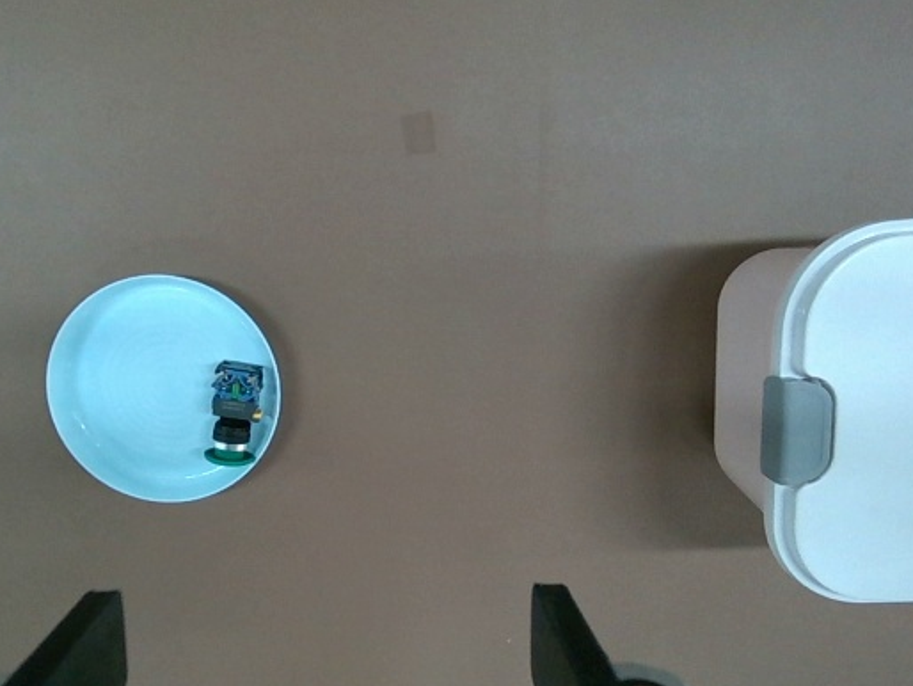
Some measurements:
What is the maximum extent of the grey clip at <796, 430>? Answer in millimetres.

It comes to about 66 mm.

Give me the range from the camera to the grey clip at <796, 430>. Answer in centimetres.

Around 40.1 cm.

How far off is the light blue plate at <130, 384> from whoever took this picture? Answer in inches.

About 21.9 in from the camera.

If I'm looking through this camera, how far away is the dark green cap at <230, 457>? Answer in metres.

Maybe 0.540 m.

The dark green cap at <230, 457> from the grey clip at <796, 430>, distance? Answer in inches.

15.3 in

